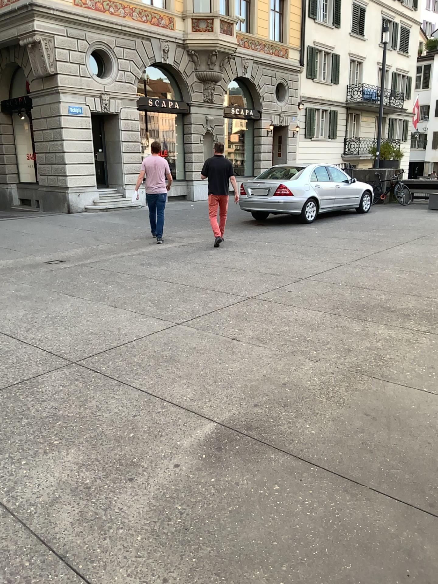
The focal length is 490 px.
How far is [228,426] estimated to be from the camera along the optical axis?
108 inches

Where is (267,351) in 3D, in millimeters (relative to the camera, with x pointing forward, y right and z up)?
(3832, 370, -481)

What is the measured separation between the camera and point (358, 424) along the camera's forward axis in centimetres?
272

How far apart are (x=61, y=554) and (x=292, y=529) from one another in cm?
91

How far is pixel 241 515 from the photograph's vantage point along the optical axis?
2.06 meters

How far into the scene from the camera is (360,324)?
439cm

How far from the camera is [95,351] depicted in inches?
154

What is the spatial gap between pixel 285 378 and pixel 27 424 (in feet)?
5.43

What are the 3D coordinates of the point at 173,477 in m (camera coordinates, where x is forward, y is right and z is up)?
(2.32, -0.22, -0.89)

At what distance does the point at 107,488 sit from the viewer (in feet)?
7.37

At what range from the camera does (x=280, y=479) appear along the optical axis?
2.28 m

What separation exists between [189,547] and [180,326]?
2673 mm

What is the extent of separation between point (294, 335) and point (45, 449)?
228 centimetres

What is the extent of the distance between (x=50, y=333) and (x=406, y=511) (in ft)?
10.8

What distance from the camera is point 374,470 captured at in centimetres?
232

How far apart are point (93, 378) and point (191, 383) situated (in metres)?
0.70

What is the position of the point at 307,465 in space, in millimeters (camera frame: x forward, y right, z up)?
(2375, 430, -855)

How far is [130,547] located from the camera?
1.90 m
